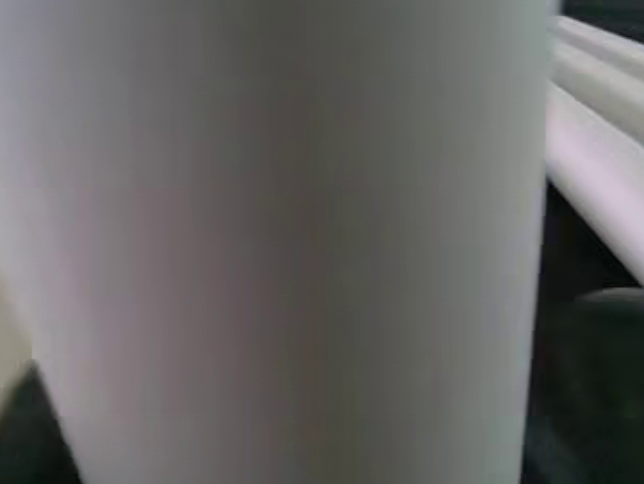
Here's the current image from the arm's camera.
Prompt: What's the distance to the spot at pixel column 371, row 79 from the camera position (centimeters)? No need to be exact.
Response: Depth: 5 centimeters.

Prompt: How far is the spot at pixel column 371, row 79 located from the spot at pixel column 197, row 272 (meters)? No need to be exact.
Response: Looks like 0.02 meters.

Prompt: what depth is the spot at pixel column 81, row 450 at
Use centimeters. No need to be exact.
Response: About 6 centimeters.

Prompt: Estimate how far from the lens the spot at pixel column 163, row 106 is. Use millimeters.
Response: Roughly 47 millimeters from the viewpoint.

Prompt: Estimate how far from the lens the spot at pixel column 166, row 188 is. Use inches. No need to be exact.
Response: Around 2 inches.

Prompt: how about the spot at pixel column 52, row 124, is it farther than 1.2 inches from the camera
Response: Yes

